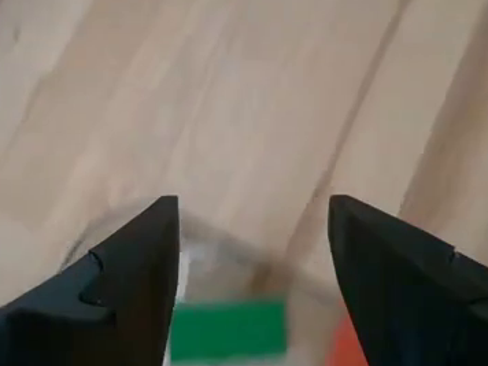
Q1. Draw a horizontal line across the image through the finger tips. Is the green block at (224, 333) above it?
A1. no

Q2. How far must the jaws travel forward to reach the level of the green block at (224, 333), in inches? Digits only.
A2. 3.5

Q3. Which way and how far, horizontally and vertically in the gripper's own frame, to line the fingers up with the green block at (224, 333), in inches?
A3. left by 0.1 / down by 4.7

